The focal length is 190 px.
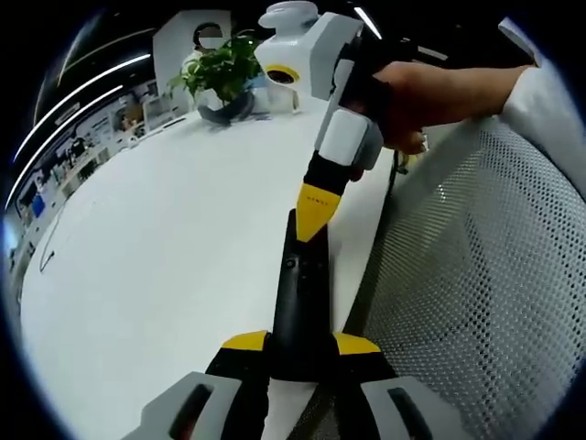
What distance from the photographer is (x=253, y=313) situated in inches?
5.19

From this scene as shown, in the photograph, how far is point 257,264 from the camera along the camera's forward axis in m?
0.161

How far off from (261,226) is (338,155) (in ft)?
0.375

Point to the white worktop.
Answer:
[165, 247]

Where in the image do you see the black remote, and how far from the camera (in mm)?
(300, 293), 121 mm

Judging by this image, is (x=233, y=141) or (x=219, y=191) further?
(x=233, y=141)

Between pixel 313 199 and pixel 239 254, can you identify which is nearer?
pixel 313 199

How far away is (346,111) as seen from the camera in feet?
0.289

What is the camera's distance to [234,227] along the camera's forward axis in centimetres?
19.1

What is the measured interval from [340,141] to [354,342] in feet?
0.354

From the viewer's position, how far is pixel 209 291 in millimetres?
143

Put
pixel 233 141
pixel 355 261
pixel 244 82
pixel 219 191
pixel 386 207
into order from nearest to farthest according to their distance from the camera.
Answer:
pixel 355 261 < pixel 386 207 < pixel 219 191 < pixel 233 141 < pixel 244 82

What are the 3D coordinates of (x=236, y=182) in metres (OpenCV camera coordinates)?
(-0.091, -0.072, 0.248)

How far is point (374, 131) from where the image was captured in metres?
0.103

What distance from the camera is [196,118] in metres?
0.622

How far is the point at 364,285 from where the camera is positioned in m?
0.149

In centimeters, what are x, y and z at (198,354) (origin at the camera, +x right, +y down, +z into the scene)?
(-7.7, 8.7, 10.7)

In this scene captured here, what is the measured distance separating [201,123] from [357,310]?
0.725 metres

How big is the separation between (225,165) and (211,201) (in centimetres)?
9.6
